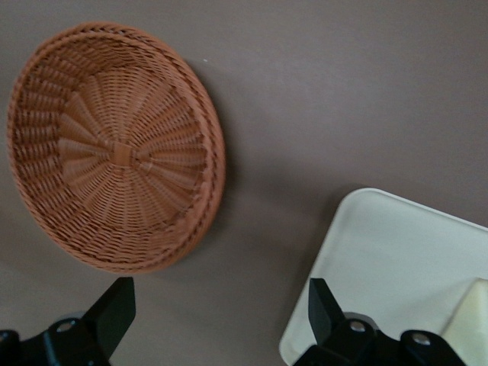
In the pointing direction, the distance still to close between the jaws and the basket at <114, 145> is 24 centimeters.
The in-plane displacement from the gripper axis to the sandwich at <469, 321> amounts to 26 centimeters right and 13 centimeters down.
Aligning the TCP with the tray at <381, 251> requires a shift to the right.
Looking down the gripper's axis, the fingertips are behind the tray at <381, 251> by 18 centimeters.
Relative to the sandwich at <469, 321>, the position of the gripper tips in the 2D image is higher.
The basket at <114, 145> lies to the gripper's left.
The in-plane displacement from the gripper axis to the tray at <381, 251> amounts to 17 centimeters right and 5 centimeters down.
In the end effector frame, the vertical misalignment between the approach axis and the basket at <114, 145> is 7 centimeters up.
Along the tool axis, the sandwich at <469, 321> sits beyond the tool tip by 15 centimeters.
